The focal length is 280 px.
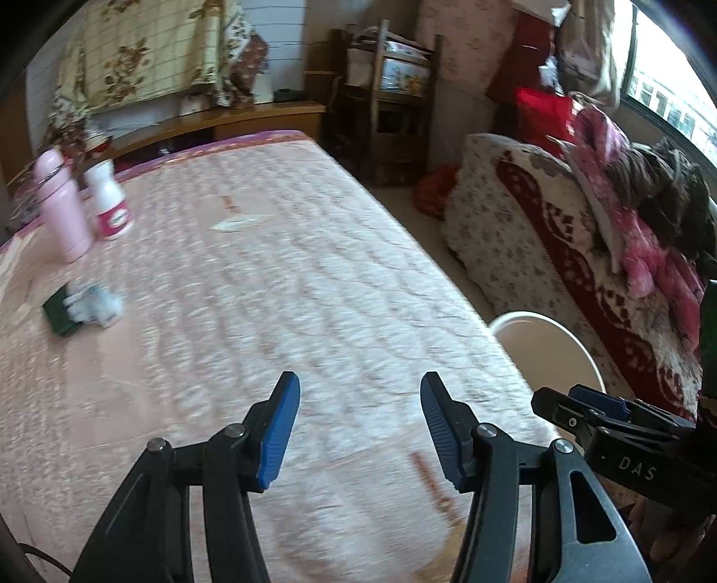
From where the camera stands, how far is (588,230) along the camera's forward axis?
48.4 centimetres

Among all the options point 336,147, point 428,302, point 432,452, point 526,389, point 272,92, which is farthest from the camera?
point 336,147

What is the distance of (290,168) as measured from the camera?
0.410 m

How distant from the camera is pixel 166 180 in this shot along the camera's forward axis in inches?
14.62

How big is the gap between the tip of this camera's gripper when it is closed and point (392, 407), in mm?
63

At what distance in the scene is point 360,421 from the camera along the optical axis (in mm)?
170

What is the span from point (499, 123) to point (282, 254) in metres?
1.583

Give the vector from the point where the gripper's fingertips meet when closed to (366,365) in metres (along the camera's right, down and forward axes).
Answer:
(0.007, 0.007, 0.068)

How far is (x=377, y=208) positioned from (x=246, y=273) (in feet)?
0.639

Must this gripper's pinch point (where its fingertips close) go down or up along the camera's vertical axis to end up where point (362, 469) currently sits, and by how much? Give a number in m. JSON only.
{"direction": "down", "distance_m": 0.065}

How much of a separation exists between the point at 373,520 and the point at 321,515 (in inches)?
1.23

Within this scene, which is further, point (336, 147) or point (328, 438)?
point (336, 147)

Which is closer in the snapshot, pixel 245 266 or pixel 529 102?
pixel 245 266

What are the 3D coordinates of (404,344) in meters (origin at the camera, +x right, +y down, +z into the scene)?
(0.036, 0.028, 0.214)

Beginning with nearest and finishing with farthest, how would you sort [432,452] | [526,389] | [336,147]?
[432,452]
[526,389]
[336,147]

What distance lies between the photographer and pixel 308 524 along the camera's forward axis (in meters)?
0.122

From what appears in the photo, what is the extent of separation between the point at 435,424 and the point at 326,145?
5.751 ft

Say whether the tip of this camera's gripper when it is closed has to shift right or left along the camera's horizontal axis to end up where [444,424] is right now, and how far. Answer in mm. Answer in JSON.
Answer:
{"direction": "right", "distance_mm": 29}

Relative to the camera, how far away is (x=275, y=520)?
121 millimetres

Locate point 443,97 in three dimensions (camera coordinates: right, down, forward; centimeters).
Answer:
(46.4, -113.9, 111.4)

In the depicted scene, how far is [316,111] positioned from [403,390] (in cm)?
139.6

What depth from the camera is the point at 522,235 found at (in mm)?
645

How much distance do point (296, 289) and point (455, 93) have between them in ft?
5.115

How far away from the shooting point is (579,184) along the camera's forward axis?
20.06 inches

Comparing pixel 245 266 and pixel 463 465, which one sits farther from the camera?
pixel 245 266

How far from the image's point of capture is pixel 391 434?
6.54 inches

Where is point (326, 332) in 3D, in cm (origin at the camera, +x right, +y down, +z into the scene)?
(-2.4, 1.9, 21.3)
